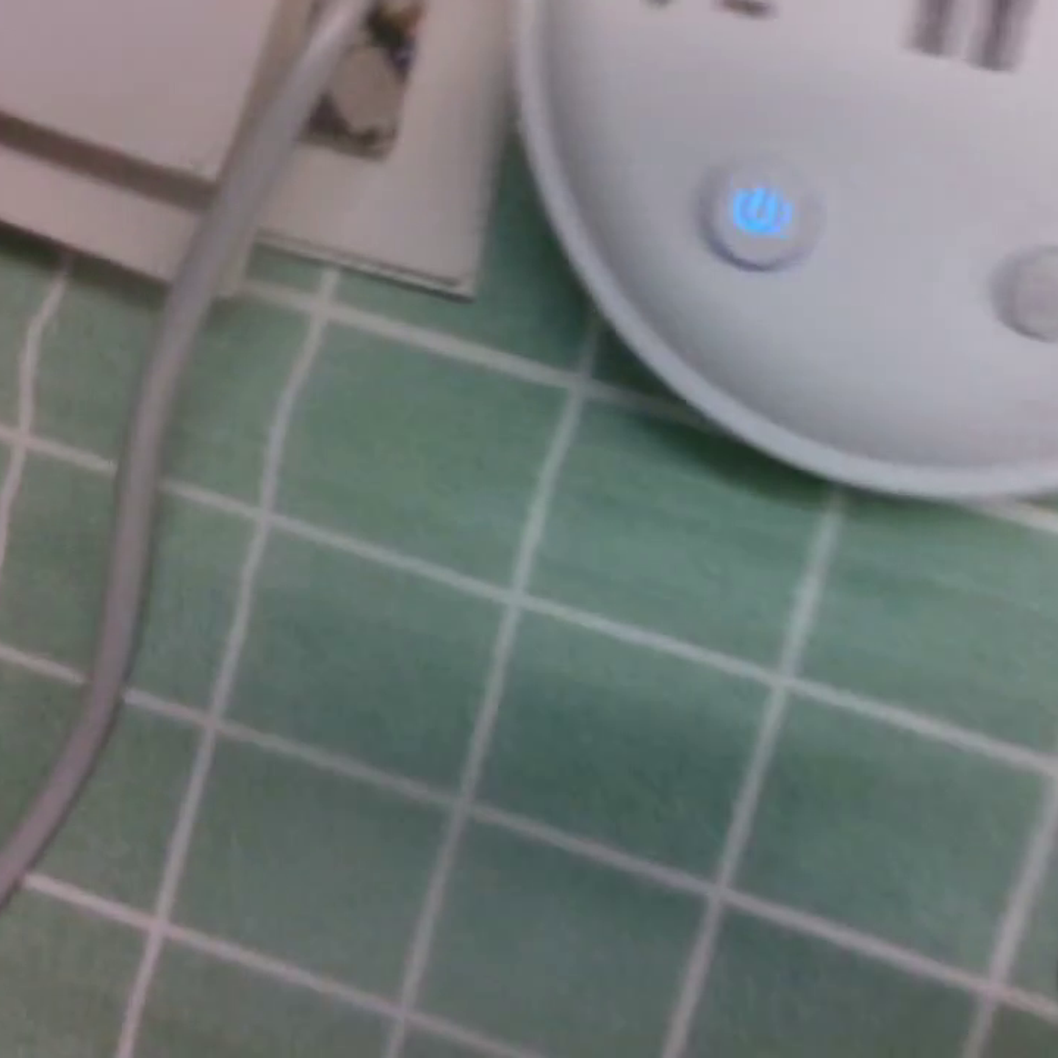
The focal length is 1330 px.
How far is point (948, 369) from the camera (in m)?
0.19
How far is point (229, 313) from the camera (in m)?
0.24
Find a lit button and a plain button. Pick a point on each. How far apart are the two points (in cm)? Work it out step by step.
Lit button: at (758, 216), depth ~ 19.4 cm
Plain button: at (1046, 291), depth ~ 19.0 cm
Difference across the image ~ 4.2 cm
Depth difference = 19.4 - 19.0 = 0.4 cm
Total distance = sqrt(difference across the image**2 + depth difference**2) = sqrt(4.2**2 + 0.4**2) = 4.2 cm
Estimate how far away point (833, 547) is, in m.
0.23
